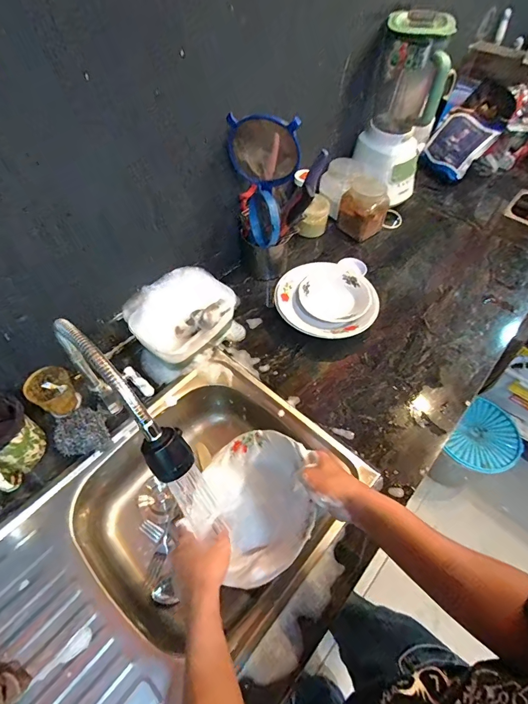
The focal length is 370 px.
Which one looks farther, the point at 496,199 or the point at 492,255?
the point at 496,199

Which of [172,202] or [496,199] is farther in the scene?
[496,199]

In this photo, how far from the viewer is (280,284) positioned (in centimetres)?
83.2

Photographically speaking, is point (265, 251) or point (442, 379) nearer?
point (442, 379)

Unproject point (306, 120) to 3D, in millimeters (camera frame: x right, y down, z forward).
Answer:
(109, -596, 953)

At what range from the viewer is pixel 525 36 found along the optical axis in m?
1.401

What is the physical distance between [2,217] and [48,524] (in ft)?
1.484

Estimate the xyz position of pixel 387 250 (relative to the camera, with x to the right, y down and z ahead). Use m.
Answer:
(0.372, -0.305, 1.108)

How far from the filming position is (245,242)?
0.851 meters

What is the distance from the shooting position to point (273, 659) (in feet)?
1.590

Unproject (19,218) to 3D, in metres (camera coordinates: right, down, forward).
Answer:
(-0.333, -0.183, 0.505)

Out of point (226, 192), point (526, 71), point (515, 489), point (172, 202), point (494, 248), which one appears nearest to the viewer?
point (172, 202)

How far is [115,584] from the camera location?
596 millimetres

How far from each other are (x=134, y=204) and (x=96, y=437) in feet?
1.320

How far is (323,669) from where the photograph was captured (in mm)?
1143

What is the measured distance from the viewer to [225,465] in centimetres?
60.0

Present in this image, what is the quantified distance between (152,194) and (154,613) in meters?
0.693

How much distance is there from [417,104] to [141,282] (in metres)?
0.748

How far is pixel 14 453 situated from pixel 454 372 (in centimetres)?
80.0

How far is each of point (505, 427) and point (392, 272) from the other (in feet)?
2.841

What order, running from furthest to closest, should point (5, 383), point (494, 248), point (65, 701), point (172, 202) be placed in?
1. point (494, 248)
2. point (172, 202)
3. point (5, 383)
4. point (65, 701)

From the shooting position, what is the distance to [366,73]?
857 millimetres

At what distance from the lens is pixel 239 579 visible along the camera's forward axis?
1.565 ft
